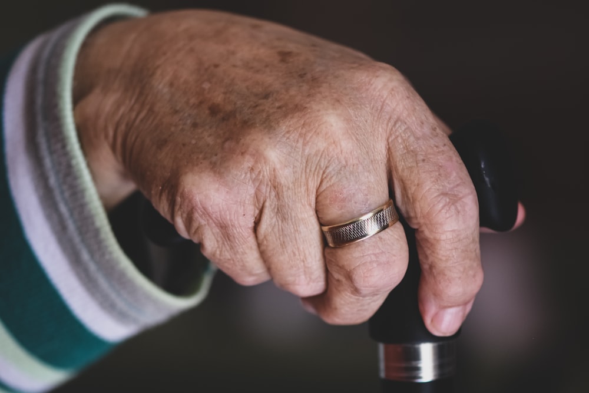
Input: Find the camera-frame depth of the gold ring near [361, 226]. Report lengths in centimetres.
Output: Around 22.7 centimetres.
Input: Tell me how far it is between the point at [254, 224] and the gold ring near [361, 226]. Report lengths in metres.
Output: Around 0.032 metres.
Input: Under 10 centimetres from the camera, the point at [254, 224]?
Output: No.
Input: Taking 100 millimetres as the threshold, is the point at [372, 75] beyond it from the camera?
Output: Yes.
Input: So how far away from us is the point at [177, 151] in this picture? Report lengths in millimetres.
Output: Around 240 millimetres.
